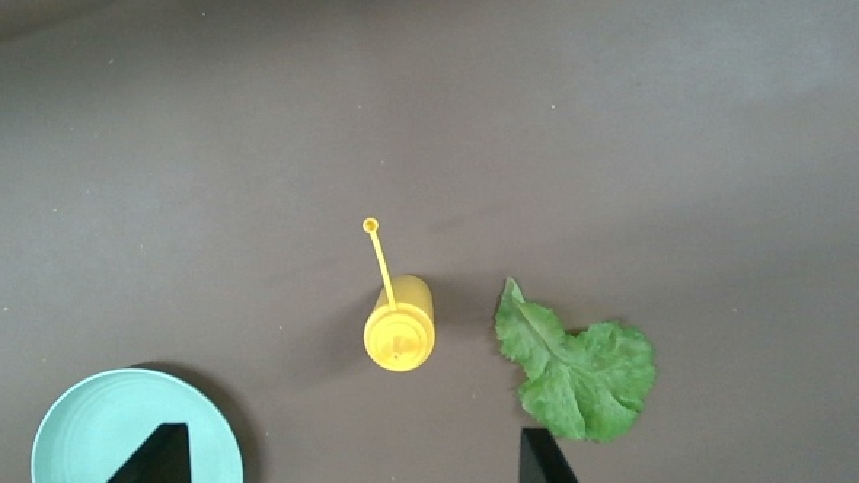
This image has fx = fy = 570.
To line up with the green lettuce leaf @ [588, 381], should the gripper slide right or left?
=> right
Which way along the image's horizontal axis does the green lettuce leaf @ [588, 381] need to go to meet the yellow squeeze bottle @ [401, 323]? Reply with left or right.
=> left
